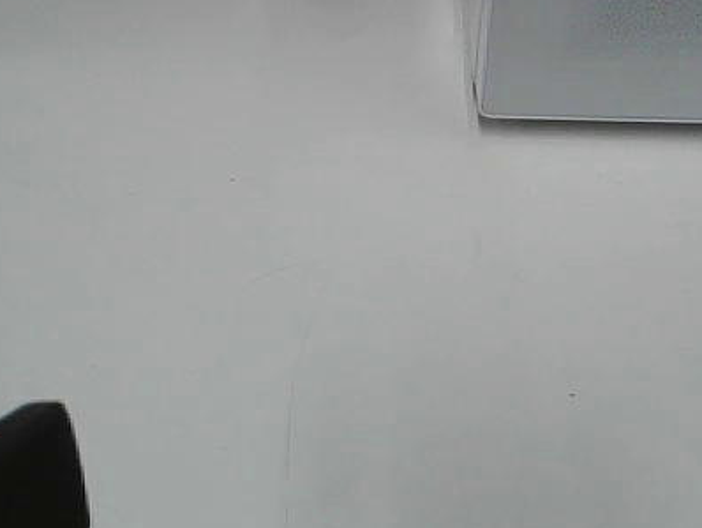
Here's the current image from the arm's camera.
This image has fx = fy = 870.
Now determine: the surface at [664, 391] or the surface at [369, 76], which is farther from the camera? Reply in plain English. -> Of the pair the surface at [664, 391] and the surface at [369, 76], the one farther out is the surface at [369, 76].
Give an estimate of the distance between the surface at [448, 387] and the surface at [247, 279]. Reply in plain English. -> In the real scene, the surface at [448, 387] and the surface at [247, 279] are separated by 124 millimetres, point to point.
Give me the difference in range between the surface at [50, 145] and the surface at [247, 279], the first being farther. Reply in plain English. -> Depth-wise, the surface at [50, 145] exceeds the surface at [247, 279] by 73 millimetres.
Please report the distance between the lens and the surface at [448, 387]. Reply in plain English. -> The camera's distance to the surface at [448, 387] comes out to 417 millimetres.
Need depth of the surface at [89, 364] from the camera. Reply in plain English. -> From the viewpoint of this photo, the surface at [89, 364] is 435 millimetres away.
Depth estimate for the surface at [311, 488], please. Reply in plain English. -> From the viewpoint of this photo, the surface at [311, 488] is 387 millimetres away.
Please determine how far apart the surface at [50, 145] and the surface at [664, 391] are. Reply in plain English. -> The surface at [50, 145] and the surface at [664, 391] are 377 millimetres apart.
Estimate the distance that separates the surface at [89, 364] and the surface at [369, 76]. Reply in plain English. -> The 3D distance between the surface at [89, 364] and the surface at [369, 76] comes to 261 millimetres.
